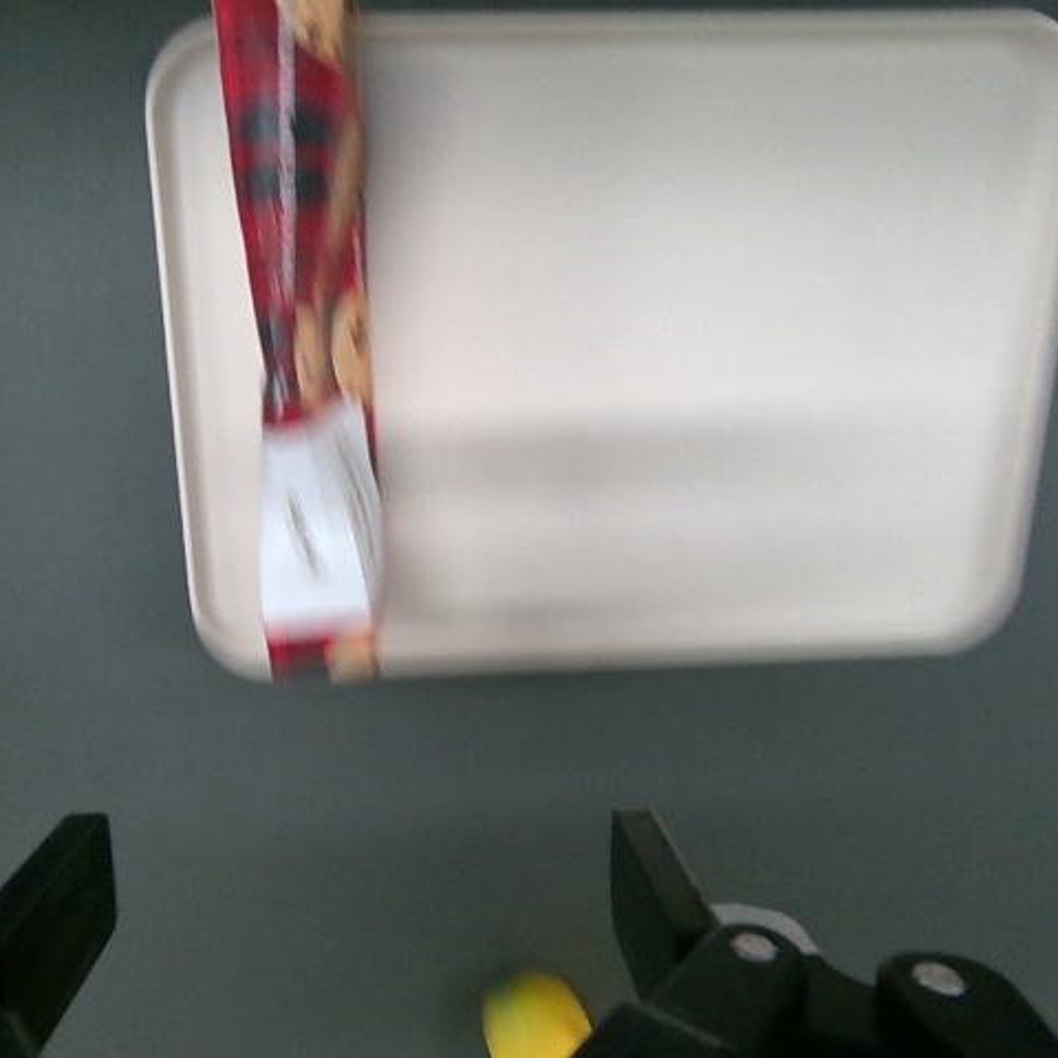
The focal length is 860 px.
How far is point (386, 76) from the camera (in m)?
0.33
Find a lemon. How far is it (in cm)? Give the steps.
Location: (532, 1012)
Endpoints: (483, 1013), (587, 1013)
Apparent size = 587 - 483 = 104 px
Real size ≈ 5.2 cm
Depth = focal length * real size / apparent size = 860 * 5.2 / 104 = 43.0 cm
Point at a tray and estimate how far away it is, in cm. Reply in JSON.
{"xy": [702, 329], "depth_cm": 35.5}
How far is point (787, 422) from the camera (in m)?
0.36
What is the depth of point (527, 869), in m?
0.41
